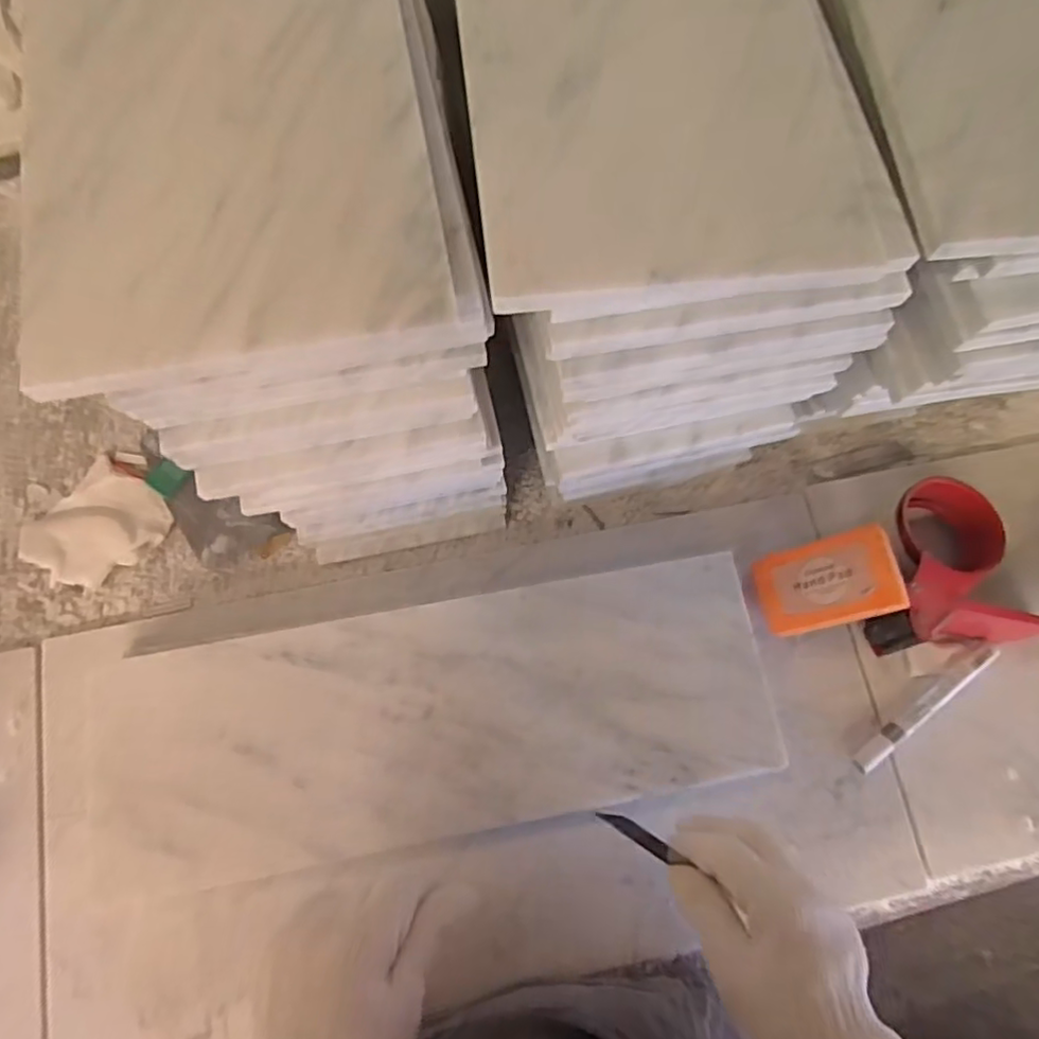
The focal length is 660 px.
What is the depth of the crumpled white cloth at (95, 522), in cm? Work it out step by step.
Endpoints: (50, 584), (153, 488)
True span ≈ 11.4 cm
Apparent span = √((153 - 50)² + (584 - 488)²) = 141 px
Distance = focal length · true span / apparent span = 660 · 11.4 / 141 = 53.4 cm
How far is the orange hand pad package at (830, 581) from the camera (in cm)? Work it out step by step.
Endpoints: (758, 603), (898, 563)
True span ≈ 10.9 cm
Apparent span = √((898 - 758)² + (603 - 563)²) = 146 px
Distance = focal length · true span / apparent span = 660 · 10.9 / 146 = 49.3 cm
